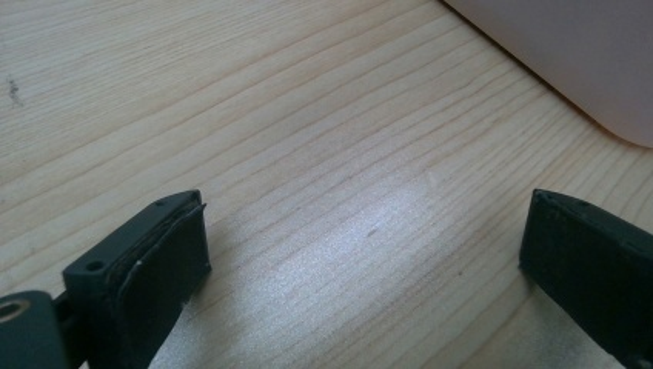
From the lens, the point at x=48, y=33 is about 14 centimetres away.
The distance between the lens and the box at x=572, y=53 is 12 centimetres.
In this image, the depth of the point at x=168, y=232 is roughly 7 centimetres.
The distance from the camera to the point at x=196, y=16 is 15 centimetres.
The z-distance from the camera to the point at x=148, y=222 is 7 centimetres.
The point at x=45, y=29 lies at roughly 14 centimetres from the camera.
Seen from the camera, the point at x=211, y=252 lies at a depth of 10 centimetres.
